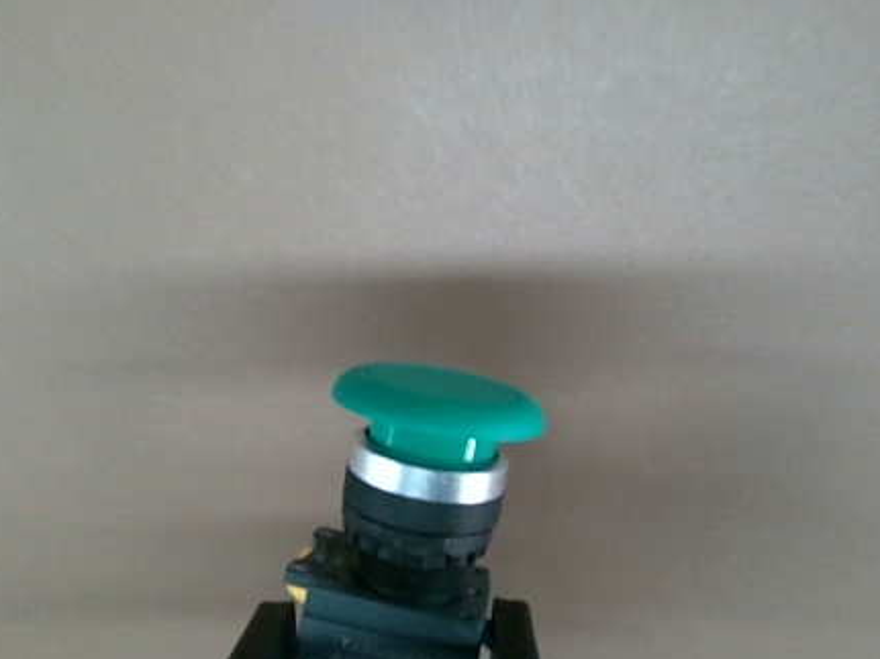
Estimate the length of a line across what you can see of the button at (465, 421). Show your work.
True size ≈ 4.0 cm
Opposite edges: (335, 399), (542, 434)
Size in pixels = √((542 − 335)² + (434 − 399)²) = 210 px
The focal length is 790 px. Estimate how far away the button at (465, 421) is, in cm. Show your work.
Distance from the camera = focal length × true size ÷ size in pixels = 790 × 4.0 ÷ 210 = 15.0 cm
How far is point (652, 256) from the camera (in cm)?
21.7
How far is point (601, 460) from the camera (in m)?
0.229
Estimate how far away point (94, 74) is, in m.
0.222
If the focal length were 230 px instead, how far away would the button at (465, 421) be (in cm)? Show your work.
Distance from the camera = focal length × true size ÷ size in pixels = 230 × 4.0 ÷ 210 = 4.4 cm
